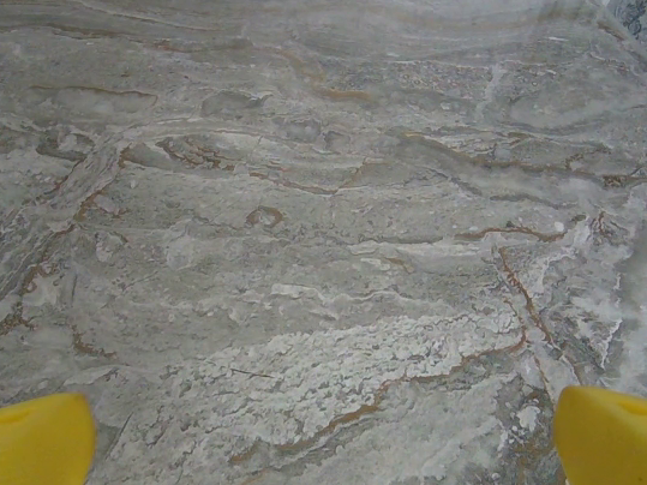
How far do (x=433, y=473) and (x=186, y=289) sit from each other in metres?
0.10

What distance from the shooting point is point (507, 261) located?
0.19 m

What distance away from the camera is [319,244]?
0.19 m

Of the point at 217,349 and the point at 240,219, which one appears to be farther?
the point at 240,219

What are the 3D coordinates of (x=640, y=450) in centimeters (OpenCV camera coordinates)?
(4.8, 3.2, 7.1)

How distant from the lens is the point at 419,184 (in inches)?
8.33

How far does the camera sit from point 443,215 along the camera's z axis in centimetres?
20.1

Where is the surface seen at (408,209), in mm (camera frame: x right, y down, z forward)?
(37, -14, 202)

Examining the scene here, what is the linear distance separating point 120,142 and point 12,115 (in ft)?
0.20

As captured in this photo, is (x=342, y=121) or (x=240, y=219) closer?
(x=240, y=219)

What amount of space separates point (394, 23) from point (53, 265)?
0.791 feet

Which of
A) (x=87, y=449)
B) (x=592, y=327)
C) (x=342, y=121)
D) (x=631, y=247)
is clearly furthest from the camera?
(x=342, y=121)

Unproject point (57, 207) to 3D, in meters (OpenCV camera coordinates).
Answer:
(-0.112, -0.015, 0.195)

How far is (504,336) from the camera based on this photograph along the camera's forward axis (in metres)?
0.17

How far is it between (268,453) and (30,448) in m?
0.08

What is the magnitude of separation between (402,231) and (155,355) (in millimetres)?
106

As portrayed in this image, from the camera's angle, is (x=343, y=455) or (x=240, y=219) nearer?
(x=343, y=455)

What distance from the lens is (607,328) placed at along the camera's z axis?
0.17m

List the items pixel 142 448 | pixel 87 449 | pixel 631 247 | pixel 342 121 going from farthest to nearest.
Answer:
pixel 342 121
pixel 631 247
pixel 142 448
pixel 87 449

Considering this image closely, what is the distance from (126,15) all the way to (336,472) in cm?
29.0

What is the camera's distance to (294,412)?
0.15m

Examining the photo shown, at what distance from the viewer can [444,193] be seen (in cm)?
20.9

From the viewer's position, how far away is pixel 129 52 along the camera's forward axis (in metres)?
0.27
